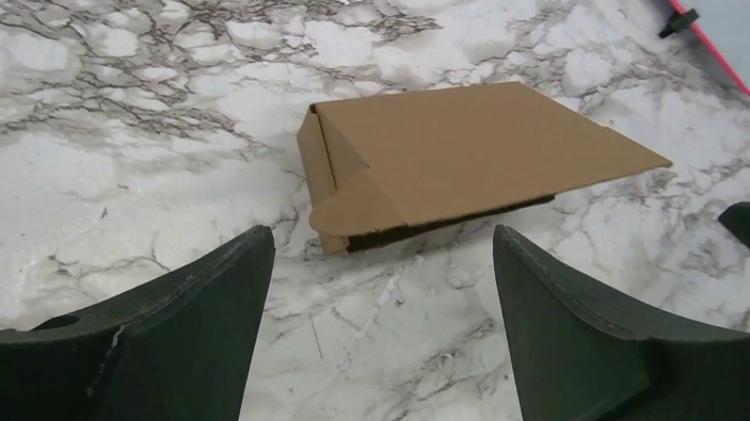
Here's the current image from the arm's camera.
* **the box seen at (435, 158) left-right relation to gripper:** Right
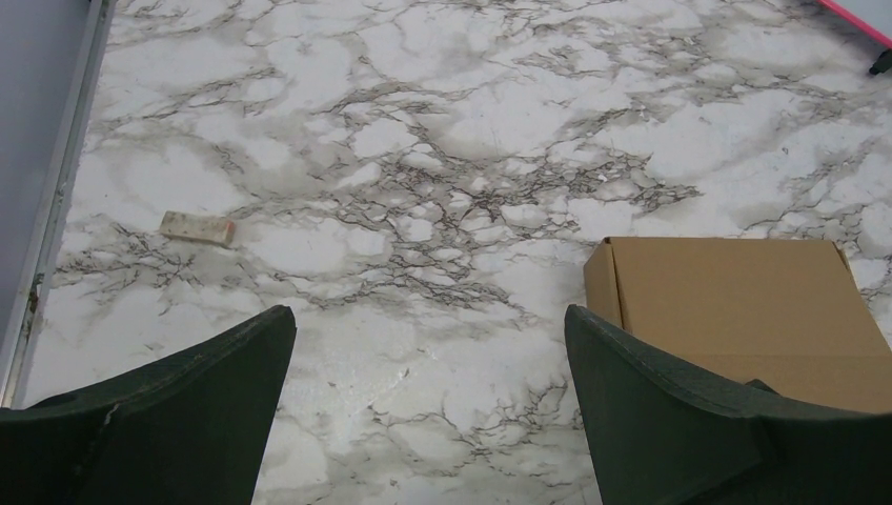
* **the box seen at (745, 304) left-right relation to gripper:** Right
